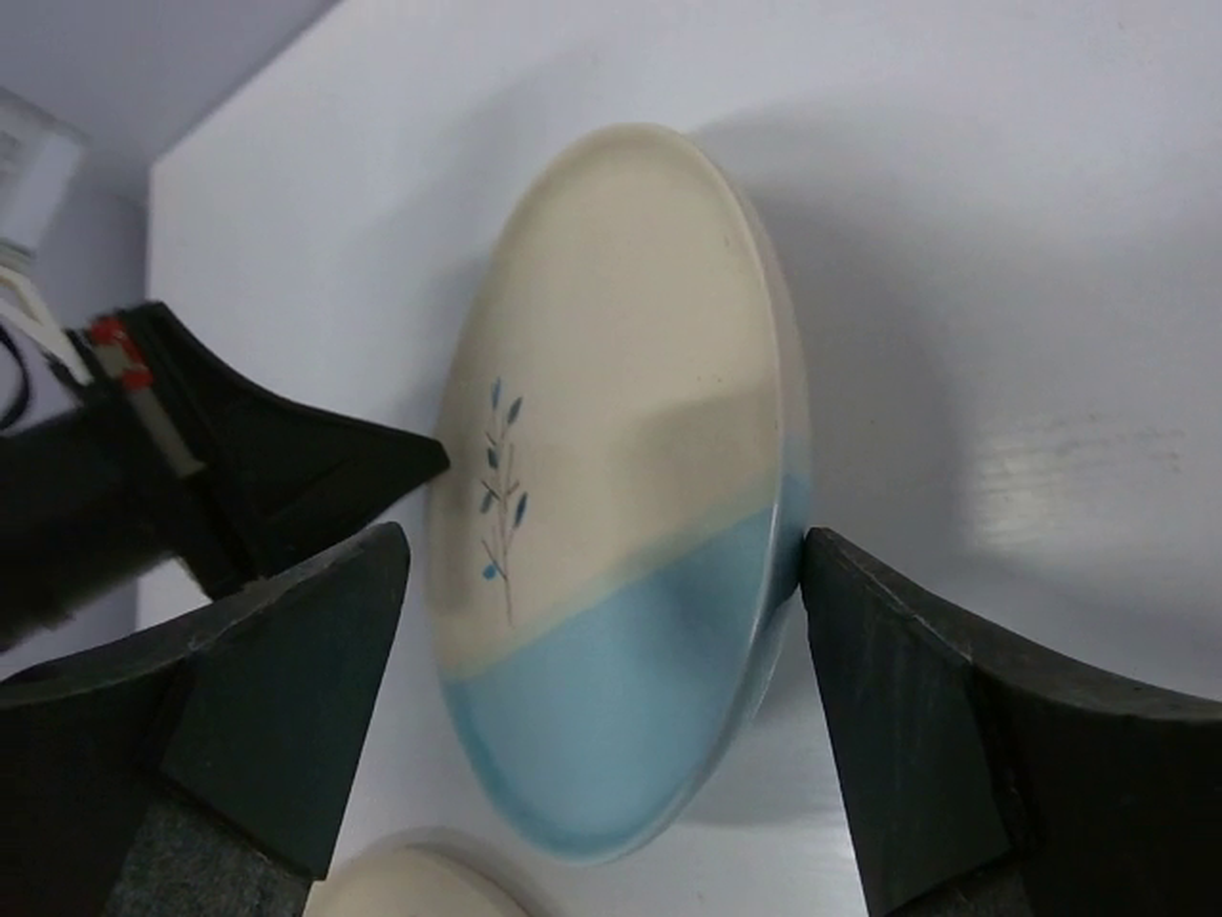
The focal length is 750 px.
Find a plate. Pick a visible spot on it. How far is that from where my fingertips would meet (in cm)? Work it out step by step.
Where the fingertips would meet: pixel (599, 548), depth ~ 14.9 cm
Plate: pixel (617, 514), depth ~ 21.0 cm
Forward = object depth - fingertip depth = 21.0 - 14.9 = 6.1 cm
Right of the fingertips ~ 0.3 cm
Down from the fingertips ~ -0.2 cm
Straight-line distance = sqrt(forward**2 + right**2 + down**2) = sqrt(6.1**2 + 0.3**2 + (-0.2)**2) = 6.1 cm
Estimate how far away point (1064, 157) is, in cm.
18.9
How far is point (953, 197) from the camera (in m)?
0.20
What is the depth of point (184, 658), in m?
0.08
